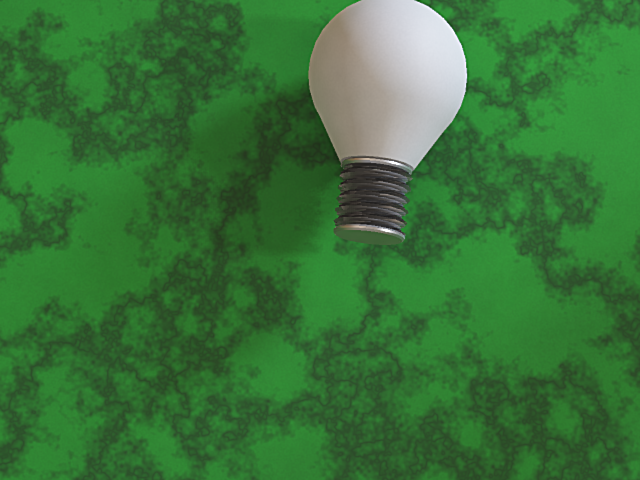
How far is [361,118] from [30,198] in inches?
5.11

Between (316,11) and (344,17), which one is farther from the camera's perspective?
(316,11)

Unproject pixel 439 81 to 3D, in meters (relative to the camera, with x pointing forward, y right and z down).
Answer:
(0.625, 0.041, -0.054)

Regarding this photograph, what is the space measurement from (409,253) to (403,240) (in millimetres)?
28

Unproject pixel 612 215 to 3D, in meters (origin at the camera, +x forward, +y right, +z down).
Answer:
(0.666, 0.107, -0.009)

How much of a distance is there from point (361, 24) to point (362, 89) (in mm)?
23

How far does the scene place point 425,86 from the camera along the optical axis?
622mm

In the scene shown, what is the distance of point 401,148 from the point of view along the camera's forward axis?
628mm

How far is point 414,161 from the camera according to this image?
63.5cm

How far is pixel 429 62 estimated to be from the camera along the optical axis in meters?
0.623

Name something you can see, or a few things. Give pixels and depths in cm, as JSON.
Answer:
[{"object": "bulb", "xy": [384, 106], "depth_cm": 62.2}]

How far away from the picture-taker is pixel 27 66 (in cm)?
67.7

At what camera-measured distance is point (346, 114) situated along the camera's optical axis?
0.628m

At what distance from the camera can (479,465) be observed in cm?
64.9

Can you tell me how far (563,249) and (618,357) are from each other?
4.4 cm

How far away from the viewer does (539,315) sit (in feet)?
2.163
